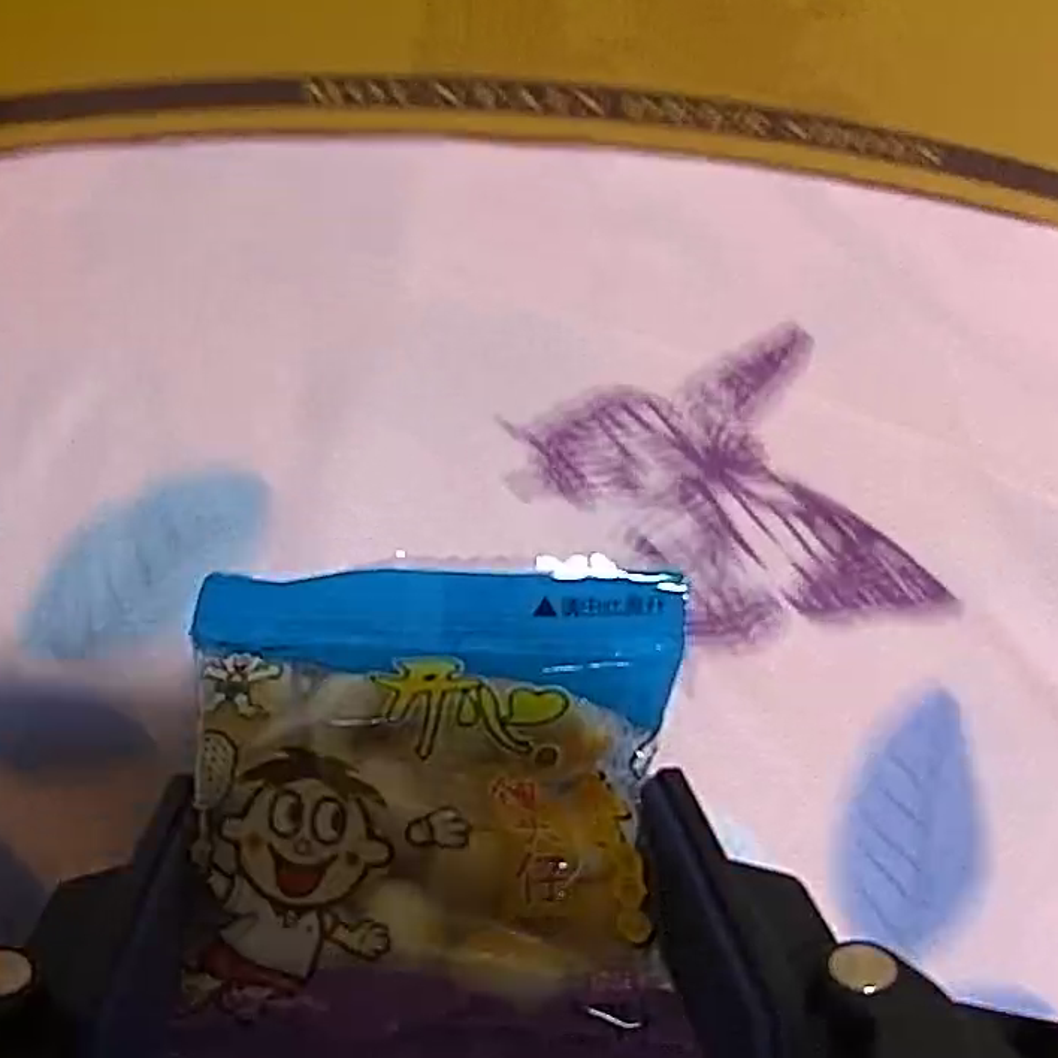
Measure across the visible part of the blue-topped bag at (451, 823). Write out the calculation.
Real span ≈ 5.2 cm
Endpoints: (200, 821), (633, 826)
Span in the image = sqrt((633 - 200)^2 + (826 - 821)^2) = 433 px
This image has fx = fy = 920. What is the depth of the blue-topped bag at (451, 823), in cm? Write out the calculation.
Depth = focal length * real span / span in the image = 920 * 5.2 / 433 = 11.0 cm
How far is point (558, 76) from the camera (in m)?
0.17
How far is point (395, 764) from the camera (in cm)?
10.7
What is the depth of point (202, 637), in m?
0.12
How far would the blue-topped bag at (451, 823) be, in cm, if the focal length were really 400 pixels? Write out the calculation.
Depth = focal length * real span / span in the image = 400 * 5.2 / 433 = 4.8 cm
